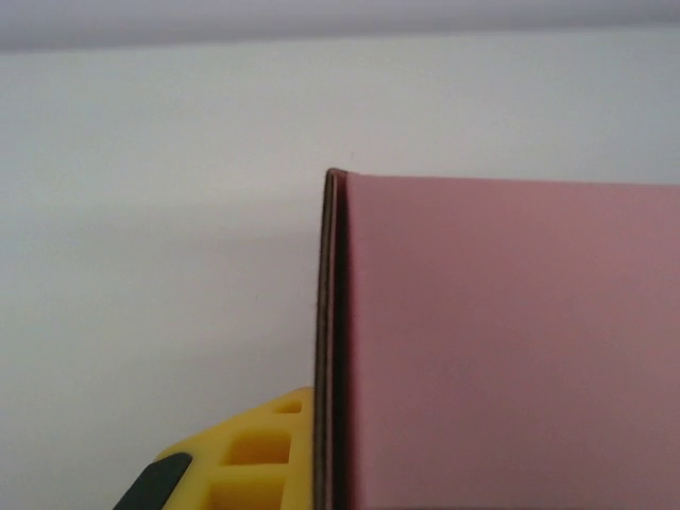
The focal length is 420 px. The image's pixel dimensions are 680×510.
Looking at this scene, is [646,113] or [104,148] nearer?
[104,148]

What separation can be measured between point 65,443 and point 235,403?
6.7 cm

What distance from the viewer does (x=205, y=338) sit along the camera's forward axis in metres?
0.195

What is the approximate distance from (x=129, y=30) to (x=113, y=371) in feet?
1.082

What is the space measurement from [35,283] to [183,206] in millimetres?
83

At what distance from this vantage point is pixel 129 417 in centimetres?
17.2

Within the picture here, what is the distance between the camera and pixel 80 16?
0.360 metres

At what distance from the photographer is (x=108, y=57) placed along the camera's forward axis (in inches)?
13.28

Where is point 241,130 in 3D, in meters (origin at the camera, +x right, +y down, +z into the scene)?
(-0.066, -0.087, 0.291)

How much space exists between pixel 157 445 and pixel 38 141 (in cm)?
22.3

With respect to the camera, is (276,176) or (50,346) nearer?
(50,346)

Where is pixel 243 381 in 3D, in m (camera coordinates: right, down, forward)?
(-0.041, 0.056, 0.184)

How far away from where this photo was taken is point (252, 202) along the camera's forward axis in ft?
0.818

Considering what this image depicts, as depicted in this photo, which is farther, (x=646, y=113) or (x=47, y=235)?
(x=646, y=113)

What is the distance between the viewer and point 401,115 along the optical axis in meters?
0.312

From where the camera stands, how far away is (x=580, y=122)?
12.52 inches

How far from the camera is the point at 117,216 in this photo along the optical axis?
0.778 feet
